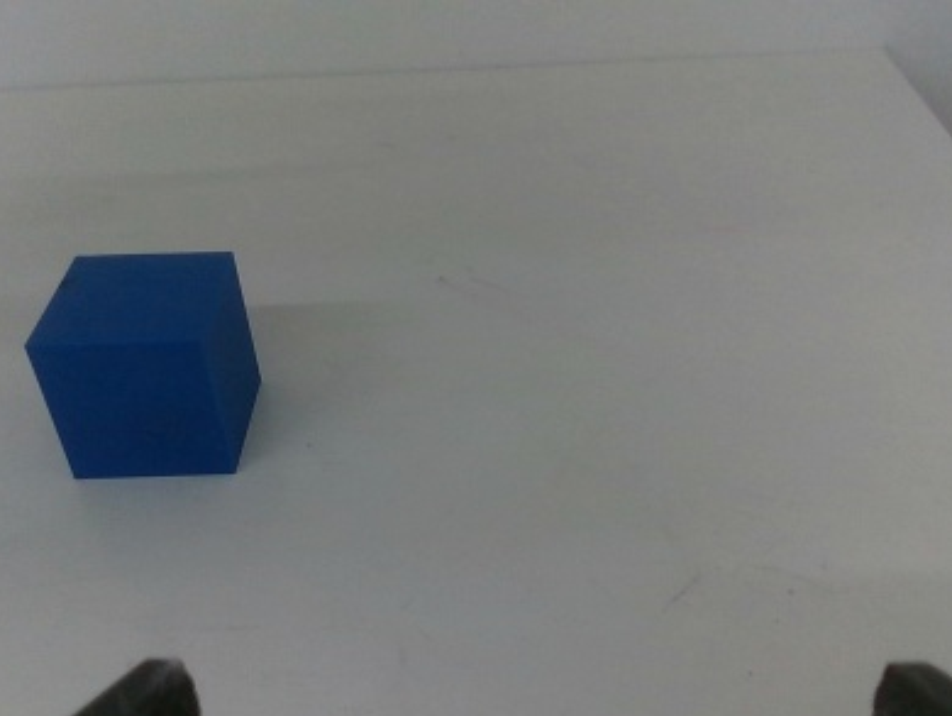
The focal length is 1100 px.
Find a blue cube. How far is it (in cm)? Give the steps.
Pixel: (140, 345)
Edges: (138, 254), (146, 474)
Span in pixels = √((146 − 138)² + (474 − 254)²) = 220 px
Physical span ≈ 6.9 cm
Depth = focal length × physical span / span in pixels = 1100 × 6.9 / 220 = 34.5 cm
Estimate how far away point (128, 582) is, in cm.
31.5
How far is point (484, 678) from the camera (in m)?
0.28
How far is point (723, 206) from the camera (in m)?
0.47
